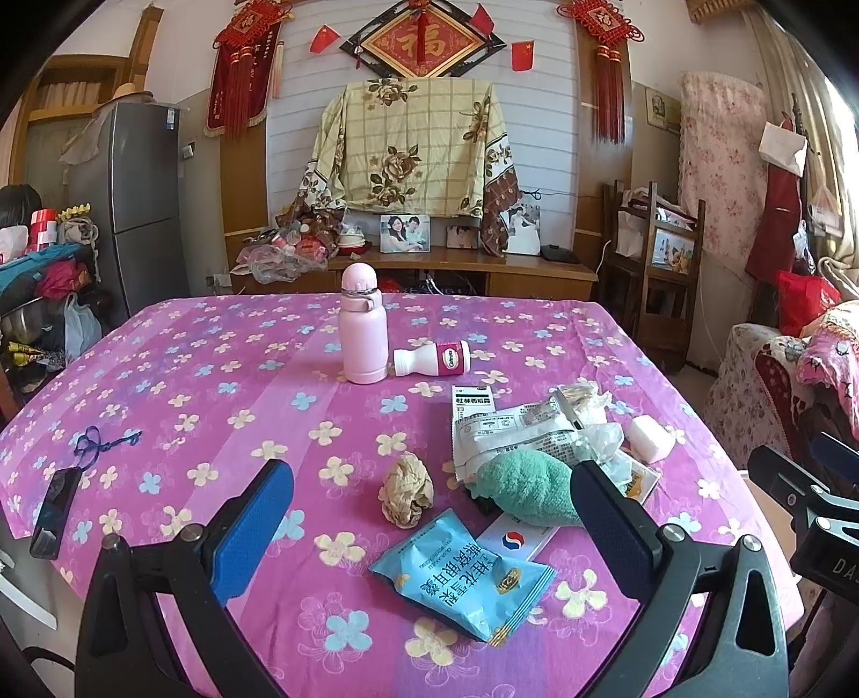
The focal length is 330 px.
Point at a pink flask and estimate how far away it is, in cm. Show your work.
Location: (362, 316)
Opposite edges: (359, 262), (366, 383)
Apparent size = √((366 − 359)² + (383 − 262)²) = 121 px
Actual size ≈ 17.0 cm
Distance = focal length × actual size / apparent size = 330 × 17.0 / 121 = 46.4 cm
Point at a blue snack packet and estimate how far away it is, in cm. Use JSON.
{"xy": [487, 592], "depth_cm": 19.8}
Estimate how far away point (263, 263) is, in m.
1.328
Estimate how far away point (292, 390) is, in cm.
46.0
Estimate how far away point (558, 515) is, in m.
0.228
